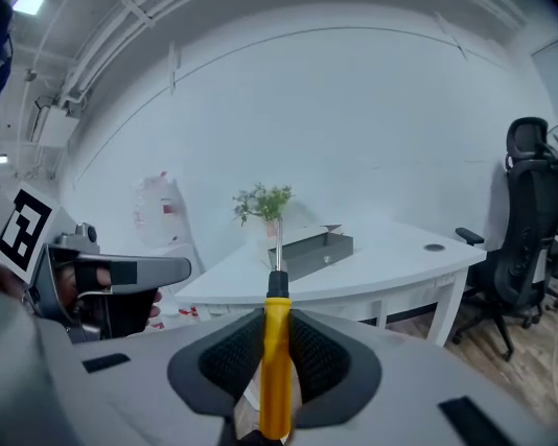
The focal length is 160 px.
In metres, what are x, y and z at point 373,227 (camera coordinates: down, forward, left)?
(0.016, 0.774, -0.505)

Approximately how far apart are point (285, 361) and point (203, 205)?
3.561ft

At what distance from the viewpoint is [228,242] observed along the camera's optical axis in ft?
3.323

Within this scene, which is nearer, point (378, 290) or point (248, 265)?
point (378, 290)

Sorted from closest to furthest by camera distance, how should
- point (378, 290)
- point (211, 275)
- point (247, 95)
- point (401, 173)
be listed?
1. point (378, 290)
2. point (211, 275)
3. point (401, 173)
4. point (247, 95)

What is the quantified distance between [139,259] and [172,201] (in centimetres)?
112.1

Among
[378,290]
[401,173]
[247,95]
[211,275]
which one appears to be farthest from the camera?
[247,95]

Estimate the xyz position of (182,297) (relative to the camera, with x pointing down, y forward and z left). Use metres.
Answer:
(0.217, 0.395, 0.289)

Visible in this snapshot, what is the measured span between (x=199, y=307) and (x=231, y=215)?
653 millimetres

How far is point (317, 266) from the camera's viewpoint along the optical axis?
1.356 ft

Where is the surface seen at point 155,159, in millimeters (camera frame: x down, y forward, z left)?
(-536, 1049, 996)

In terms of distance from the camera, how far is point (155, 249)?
33.86 inches

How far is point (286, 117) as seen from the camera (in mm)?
852

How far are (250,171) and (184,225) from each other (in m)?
0.617

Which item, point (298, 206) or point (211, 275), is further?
point (298, 206)

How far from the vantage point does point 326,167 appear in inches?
33.55

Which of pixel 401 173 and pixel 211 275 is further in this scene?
pixel 401 173

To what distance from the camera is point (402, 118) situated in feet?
2.376

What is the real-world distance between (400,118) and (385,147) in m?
0.238

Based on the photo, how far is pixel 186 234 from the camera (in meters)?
1.052

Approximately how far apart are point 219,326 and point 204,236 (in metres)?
1.083

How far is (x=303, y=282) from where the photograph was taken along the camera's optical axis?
0.373m

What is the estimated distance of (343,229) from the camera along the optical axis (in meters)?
0.843
